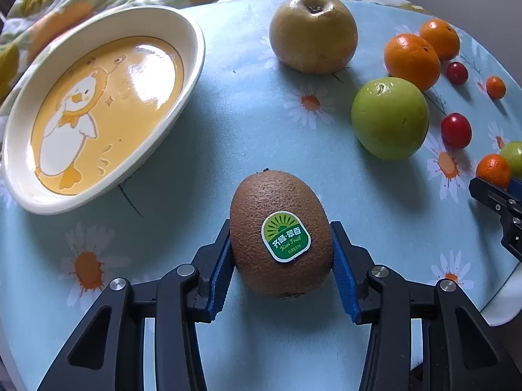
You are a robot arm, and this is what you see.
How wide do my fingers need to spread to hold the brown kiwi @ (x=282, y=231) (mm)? 43 millimeters.
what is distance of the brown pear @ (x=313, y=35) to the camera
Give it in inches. 5.8 inches.
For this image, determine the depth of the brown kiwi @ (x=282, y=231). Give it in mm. 92 millimeters.
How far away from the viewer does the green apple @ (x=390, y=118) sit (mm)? 125 millimeters.
